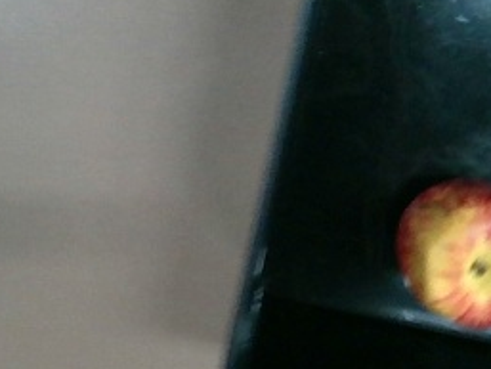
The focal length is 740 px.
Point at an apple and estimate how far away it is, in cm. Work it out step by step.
Position in the image: (472, 247)
Edges: (473, 180), (473, 325)
Size in the image = 325 - 180 = 145 px
Real size ~ 7.1 cm
Distance = focal length * real size / size in the image = 740 * 7.1 / 145 = 36.2 cm
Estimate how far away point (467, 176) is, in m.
0.408
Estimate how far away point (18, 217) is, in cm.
42.4
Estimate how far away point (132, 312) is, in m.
0.435
